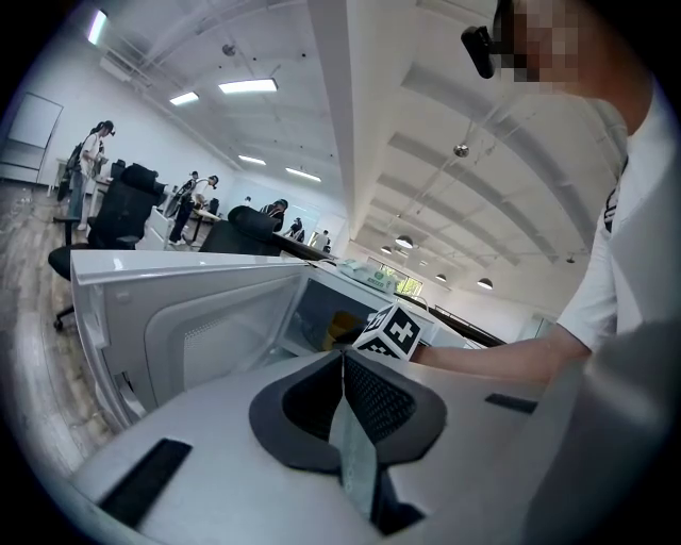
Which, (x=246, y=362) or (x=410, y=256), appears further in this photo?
(x=410, y=256)

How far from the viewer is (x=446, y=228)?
489.6 centimetres

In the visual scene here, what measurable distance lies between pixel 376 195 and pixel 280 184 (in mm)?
3461

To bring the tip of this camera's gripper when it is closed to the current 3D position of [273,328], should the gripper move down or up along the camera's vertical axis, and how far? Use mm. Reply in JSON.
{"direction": "down", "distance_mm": 74}

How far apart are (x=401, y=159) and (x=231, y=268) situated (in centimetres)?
422.0

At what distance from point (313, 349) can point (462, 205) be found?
15.980ft

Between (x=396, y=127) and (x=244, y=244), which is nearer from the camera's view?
(x=244, y=244)

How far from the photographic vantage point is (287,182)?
5.241 metres

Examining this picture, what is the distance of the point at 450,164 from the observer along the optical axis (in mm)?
2580

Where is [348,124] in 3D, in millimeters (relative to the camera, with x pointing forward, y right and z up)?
(1132, 58, 1315)

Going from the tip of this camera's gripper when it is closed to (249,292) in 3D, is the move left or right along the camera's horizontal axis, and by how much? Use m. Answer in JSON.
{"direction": "left", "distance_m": 0.108}

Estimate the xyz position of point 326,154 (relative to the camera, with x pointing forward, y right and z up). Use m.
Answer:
(3.998, -0.451, 3.346)

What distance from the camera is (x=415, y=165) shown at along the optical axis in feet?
10.165

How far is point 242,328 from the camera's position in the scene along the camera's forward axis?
0.182 m

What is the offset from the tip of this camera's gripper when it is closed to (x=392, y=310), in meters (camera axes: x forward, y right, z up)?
(0.118, 0.066, -0.003)

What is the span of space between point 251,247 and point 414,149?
3639 mm

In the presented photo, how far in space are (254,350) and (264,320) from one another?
0.082 metres

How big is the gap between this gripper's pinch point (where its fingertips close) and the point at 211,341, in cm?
13.5

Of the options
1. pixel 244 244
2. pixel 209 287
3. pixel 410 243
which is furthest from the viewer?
pixel 410 243

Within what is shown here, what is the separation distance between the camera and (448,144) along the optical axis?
2.156 m

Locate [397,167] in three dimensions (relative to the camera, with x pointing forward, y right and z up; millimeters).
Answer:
(3495, 1383, 2605)

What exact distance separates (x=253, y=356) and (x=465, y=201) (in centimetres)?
483.9

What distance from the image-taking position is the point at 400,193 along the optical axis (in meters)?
4.296

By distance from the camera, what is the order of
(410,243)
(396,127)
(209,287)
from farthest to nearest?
(410,243), (396,127), (209,287)

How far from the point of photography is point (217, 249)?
2.644 feet

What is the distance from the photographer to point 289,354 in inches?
15.53

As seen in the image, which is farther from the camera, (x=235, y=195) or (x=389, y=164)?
(x=235, y=195)
